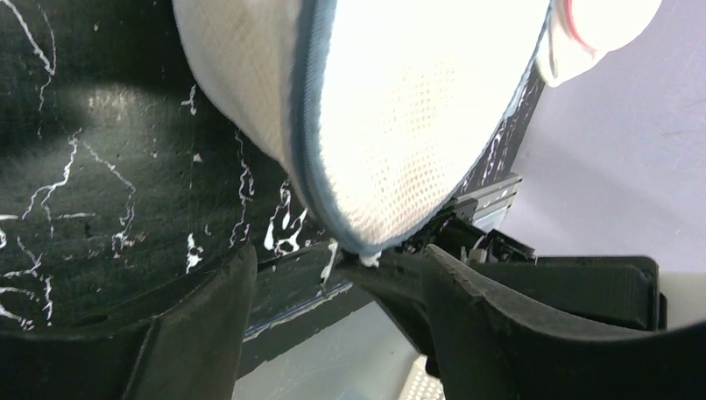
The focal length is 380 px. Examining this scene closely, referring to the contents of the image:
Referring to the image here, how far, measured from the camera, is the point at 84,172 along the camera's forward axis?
0.181 m

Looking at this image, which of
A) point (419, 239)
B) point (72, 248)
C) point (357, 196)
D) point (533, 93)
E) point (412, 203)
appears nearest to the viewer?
point (357, 196)

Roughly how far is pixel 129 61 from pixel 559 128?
26.83 inches

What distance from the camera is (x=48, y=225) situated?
0.179 metres

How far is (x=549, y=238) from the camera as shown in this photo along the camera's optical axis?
717mm

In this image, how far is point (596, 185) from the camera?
64.8 cm

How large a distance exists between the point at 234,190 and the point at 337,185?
14.5 centimetres

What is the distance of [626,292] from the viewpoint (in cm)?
14.7

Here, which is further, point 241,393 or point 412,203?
point 241,393

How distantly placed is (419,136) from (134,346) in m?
0.132

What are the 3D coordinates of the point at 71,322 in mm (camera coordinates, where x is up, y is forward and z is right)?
(-70, 208, -160)

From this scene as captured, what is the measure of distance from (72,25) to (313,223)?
21.8cm

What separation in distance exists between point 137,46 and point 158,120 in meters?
0.038

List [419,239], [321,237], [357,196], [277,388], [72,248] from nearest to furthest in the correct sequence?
[357,196] < [72,248] < [321,237] < [277,388] < [419,239]

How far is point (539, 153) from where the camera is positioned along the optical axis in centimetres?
70.0

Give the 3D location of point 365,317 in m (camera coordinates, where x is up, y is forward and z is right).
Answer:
(-0.156, 0.501, 0.017)

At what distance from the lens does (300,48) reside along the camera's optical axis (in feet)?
0.316

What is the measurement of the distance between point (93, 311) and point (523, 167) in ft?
2.328

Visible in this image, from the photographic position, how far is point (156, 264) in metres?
0.232

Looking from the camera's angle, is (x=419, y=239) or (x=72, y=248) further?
(x=419, y=239)

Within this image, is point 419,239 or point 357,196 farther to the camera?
point 419,239

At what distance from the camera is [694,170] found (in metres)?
0.559

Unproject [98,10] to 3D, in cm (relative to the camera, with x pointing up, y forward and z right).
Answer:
(8.1, 15.9, -10.9)
